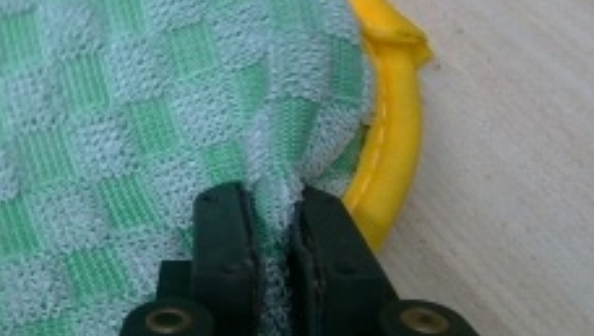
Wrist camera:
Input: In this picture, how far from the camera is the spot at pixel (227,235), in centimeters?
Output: 8.0 centimetres.
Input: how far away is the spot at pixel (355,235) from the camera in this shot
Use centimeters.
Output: 8.3 centimetres.
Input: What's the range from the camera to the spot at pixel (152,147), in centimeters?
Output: 9.3 centimetres.
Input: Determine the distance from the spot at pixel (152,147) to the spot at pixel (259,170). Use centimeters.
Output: 1.8 centimetres.
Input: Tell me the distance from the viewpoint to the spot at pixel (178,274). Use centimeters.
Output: 8.1 centimetres.
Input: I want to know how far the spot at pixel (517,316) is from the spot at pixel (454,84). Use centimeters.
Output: 5.1 centimetres.
